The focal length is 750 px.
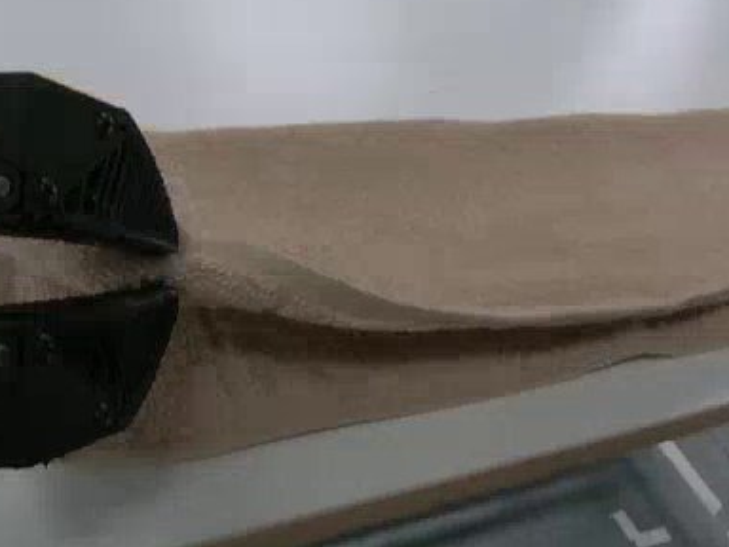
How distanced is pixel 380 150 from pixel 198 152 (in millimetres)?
80

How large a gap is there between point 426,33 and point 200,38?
0.158 metres

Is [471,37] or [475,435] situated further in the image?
[471,37]

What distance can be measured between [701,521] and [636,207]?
38.13 inches

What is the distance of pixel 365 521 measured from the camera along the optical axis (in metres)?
0.229

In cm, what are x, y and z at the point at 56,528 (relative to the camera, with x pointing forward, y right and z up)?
(20.1, -8.0, -6.7)

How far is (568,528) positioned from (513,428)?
0.980m

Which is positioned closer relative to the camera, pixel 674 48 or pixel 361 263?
pixel 361 263

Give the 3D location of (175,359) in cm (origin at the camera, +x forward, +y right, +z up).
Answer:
(24.1, -5.9, -2.7)

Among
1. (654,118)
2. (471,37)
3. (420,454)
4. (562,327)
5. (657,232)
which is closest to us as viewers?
(420,454)

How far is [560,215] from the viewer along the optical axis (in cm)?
34.3

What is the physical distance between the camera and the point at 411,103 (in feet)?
1.401

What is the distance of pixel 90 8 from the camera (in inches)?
17.60

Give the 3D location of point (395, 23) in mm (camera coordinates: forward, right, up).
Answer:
(515, 22, 173)

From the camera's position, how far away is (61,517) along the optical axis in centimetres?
20.3

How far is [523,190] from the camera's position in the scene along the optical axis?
1.151 feet

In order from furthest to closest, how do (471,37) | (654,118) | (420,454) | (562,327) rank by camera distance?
(471,37), (654,118), (562,327), (420,454)

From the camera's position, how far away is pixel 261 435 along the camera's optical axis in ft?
0.763

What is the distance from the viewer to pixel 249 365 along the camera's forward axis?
9.69 inches

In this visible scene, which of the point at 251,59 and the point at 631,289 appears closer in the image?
the point at 631,289

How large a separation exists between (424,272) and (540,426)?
7.6 cm

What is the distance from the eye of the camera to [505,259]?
0.313m

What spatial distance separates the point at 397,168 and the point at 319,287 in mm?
117
